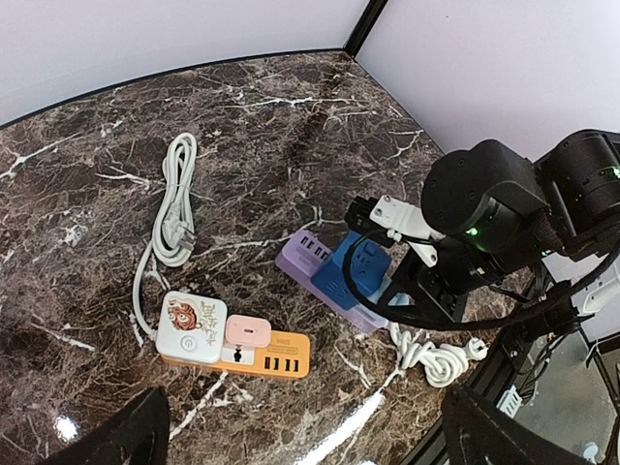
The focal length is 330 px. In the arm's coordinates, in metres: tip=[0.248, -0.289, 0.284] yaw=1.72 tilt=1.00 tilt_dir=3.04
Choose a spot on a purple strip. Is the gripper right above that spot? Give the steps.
Purple strip: at (302, 253)
Where the gripper would land: (217, 409)
Error right in the image ≈ 0.086 m
Error up in the image ≈ 0.186 m
Image right, in the arm's axes = (cos(yaw), sin(yaw)) = (cos(1.72), sin(1.72)) = (-0.149, 0.989)
Image up, in the arm's axes = (-sin(yaw), cos(yaw)) = (-0.989, -0.149)
Move = error right × image right + error up × image up = 0.086 × (-0.149, 0.989) + 0.186 × (-0.989, -0.149) = (-0.197, 0.057) m
Target = tip + move = (0.248, -0.289) + (-0.197, 0.057) = (0.051, -0.232) m
Length of the move = √((-0.197)² + 0.057²) = 0.205 m
Lined up (within 0.02 m)? 0.205 ≥ 0.02, so no
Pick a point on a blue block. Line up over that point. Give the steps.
Blue block: at (357, 274)
Where the gripper would land: (217, 409)
Error right in the image ≈ 0.126 m
Error up in the image ≈ 0.139 m
Image right, in the arm's axes = (cos(yaw), sin(yaw)) = (cos(1.72), sin(1.72)) = (-0.149, 0.989)
Image up, in the arm's axes = (-sin(yaw), cos(yaw)) = (-0.989, -0.149)
Move = error right × image right + error up × image up = 0.126 × (-0.149, 0.989) + 0.139 × (-0.989, -0.149) = (-0.156, 0.104) m
Target = tip + move = (0.248, -0.289) + (-0.156, 0.104) = (0.092, -0.185) m
Length of the move = √((-0.156)² + 0.104²) = 0.187 m
Already lined up (within 0.02 m)? 0.187 ≥ 0.02, so no
